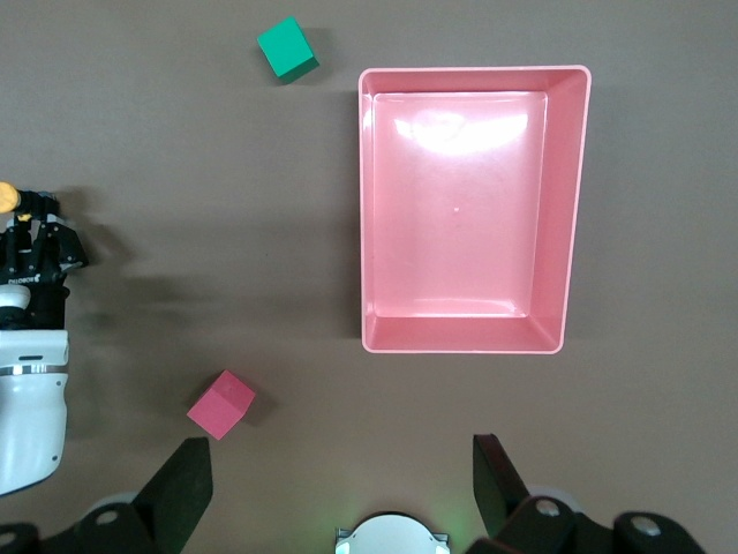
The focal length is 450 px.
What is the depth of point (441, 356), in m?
0.651
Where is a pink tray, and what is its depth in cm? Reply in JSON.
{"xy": [473, 150], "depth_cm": 57.3}
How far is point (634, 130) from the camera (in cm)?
55.8
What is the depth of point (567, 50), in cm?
53.8
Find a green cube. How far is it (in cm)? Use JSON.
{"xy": [285, 46], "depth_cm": 50.7}
